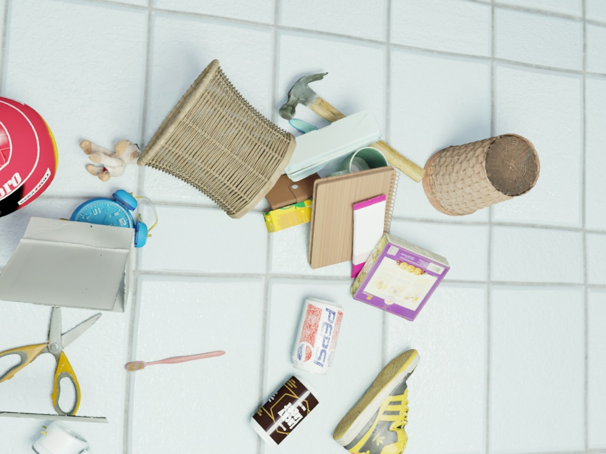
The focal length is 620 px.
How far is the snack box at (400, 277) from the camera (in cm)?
123.0
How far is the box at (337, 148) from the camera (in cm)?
118.2
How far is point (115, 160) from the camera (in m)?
1.075
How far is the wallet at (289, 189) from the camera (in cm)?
120.5
